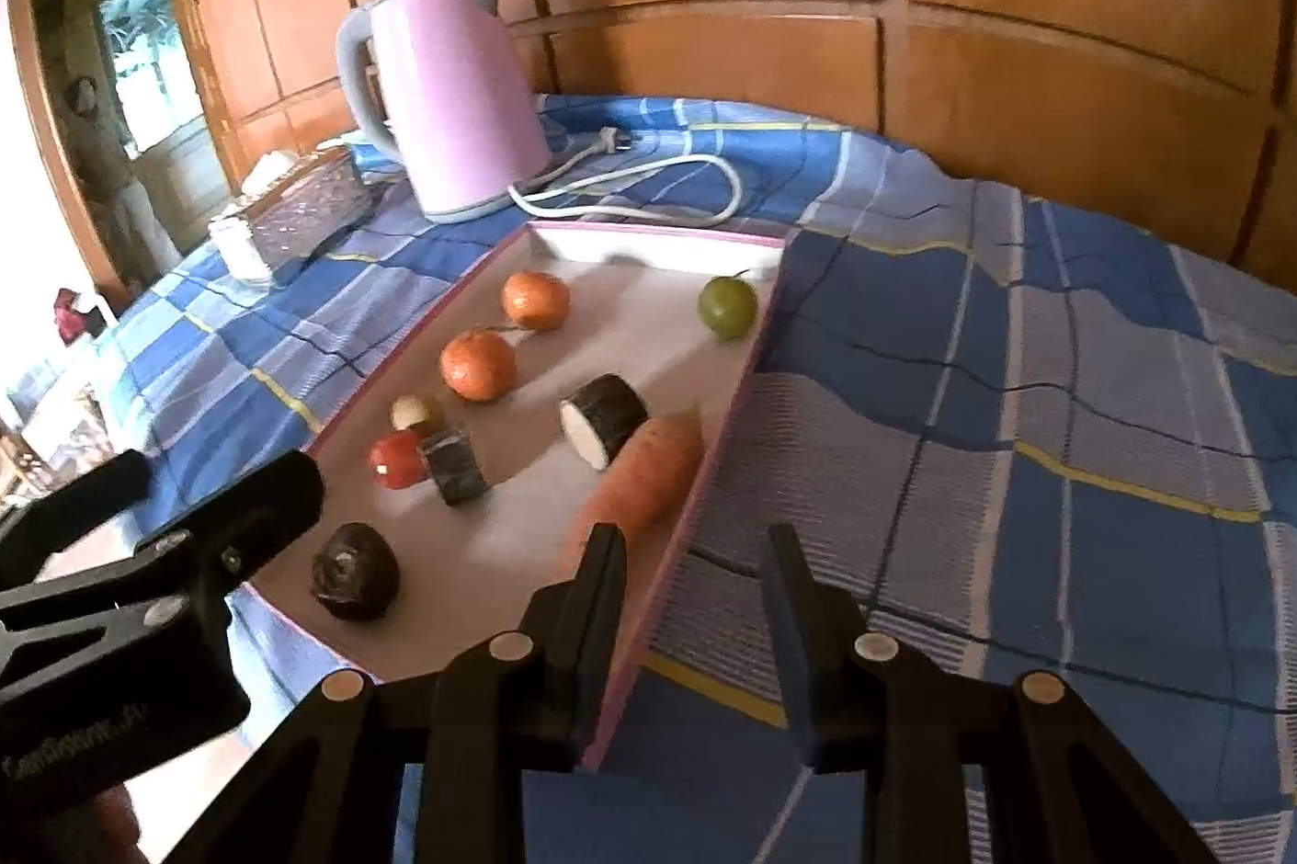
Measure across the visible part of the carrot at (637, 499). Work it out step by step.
True size ~ 2.9 cm
Endpoints: (603, 474), (663, 518)
Apparent size = sqrt((663 - 603)**2 + (518 - 474)**2) = 74 px
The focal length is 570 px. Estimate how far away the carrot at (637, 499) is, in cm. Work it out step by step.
Depth = focal length * true size / apparent size = 570 * 2.9 / 74 = 22.3 cm
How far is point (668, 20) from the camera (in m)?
0.489
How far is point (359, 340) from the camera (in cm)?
35.4
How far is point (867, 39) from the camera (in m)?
0.425
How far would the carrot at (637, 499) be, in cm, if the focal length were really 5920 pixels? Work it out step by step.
Depth = focal length * true size / apparent size = 5920 * 2.9 / 74 = 232.0 cm
